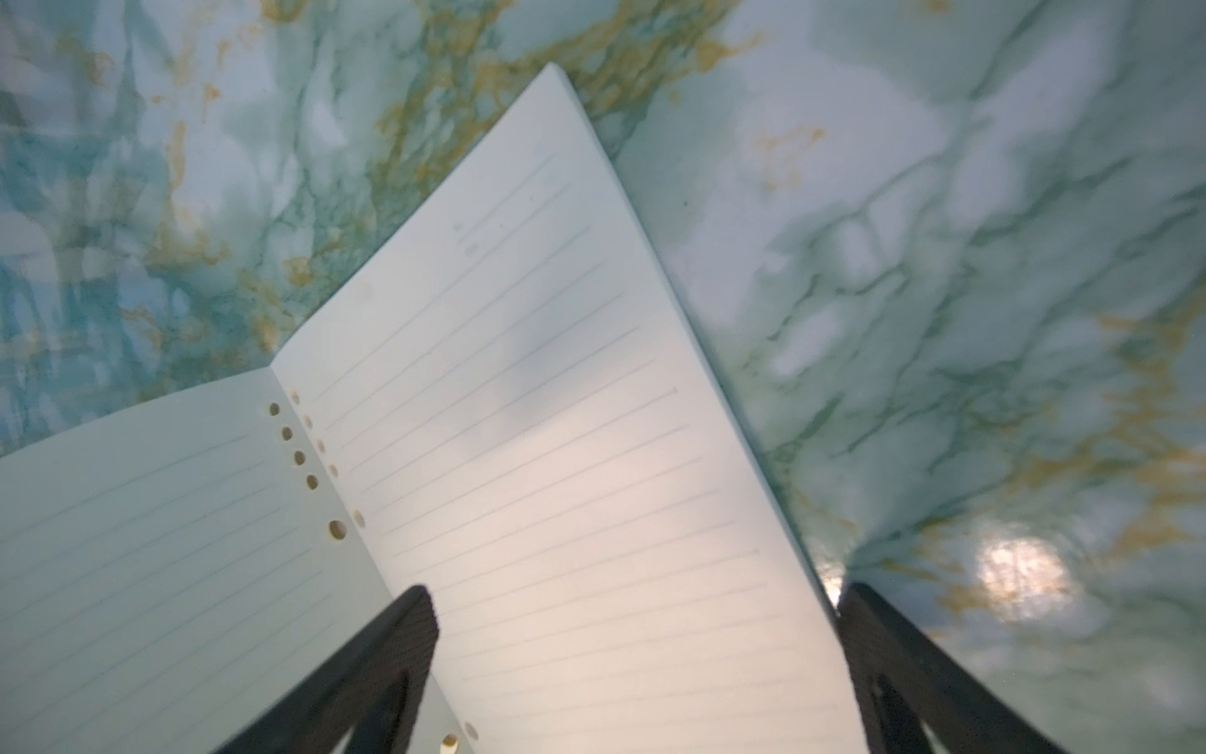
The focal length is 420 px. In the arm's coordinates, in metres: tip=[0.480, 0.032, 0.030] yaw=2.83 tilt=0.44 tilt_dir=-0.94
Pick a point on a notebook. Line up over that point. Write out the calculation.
Notebook: at (483, 438)
Going straight down, the gripper lands at: (649, 557)
Gap right in the image ≈ -0.051 m
Gap up in the image ≈ 0.025 m
Image right, in the arm's axes = (cos(yaw), sin(yaw)) = (cos(2.83), sin(2.83)) = (-0.952, 0.307)
Image up, in the arm's axes = (-sin(yaw), cos(yaw)) = (-0.307, -0.952)
Move = gap right × image right + gap up × image up = -0.051 × (-0.952, 0.307) + 0.025 × (-0.307, -0.952) = (0.041, -0.039) m
Target = tip + move = (0.480, 0.032) + (0.041, -0.039) = (0.521, -0.007) m
Distance to move = √(0.041² + (-0.039)²) = 0.057 m
Lined up already (within 0.02 m)? 0.057 ≥ 0.02, so no
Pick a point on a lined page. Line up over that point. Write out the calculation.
Lined page: at (500, 378)
Going straight down, the gripper lands at: (649, 557)
Gap right in the image ≈ -0.044 m
Gap up in the image ≈ 0.043 m
Image right, in the arm's axes = (cos(yaw), sin(yaw)) = (cos(2.83), sin(2.83)) = (-0.952, 0.307)
Image up, in the arm's axes = (-sin(yaw), cos(yaw)) = (-0.307, -0.952)
Move = gap right × image right + gap up × image up = -0.044 × (-0.952, 0.307) + 0.043 × (-0.307, -0.952) = (0.029, -0.054) m
Target = tip + move = (0.480, 0.032) + (0.029, -0.054) = (0.509, -0.022) m
Distance to move = √(0.029² + (-0.054)²) = 0.061 m
Lined up already (within 0.02 m)? 0.061 ≥ 0.02, so no
